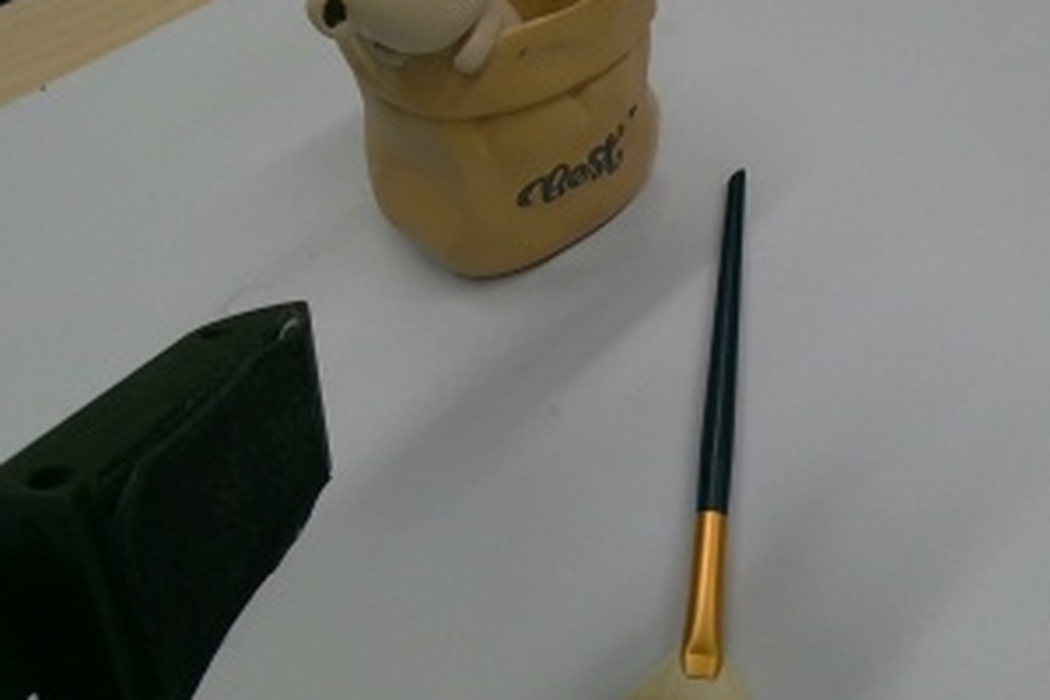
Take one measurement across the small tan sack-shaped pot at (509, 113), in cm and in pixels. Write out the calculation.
True span ≈ 7.1 cm
Edges: (362, 91), (649, 91)
Apparent span = 649 - 362 = 287 px
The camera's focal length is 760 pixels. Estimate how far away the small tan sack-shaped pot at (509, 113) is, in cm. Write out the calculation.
Distance from the camera = focal length · true span / apparent span = 760 · 7.1 / 287 = 18.8 cm
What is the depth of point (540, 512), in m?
0.18
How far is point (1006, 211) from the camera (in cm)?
22.7
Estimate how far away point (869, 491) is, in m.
0.18
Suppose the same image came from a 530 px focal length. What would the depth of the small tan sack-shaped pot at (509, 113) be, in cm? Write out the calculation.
Distance from the camera = focal length · true span / apparent span = 530 · 7.1 / 287 = 13.1 cm
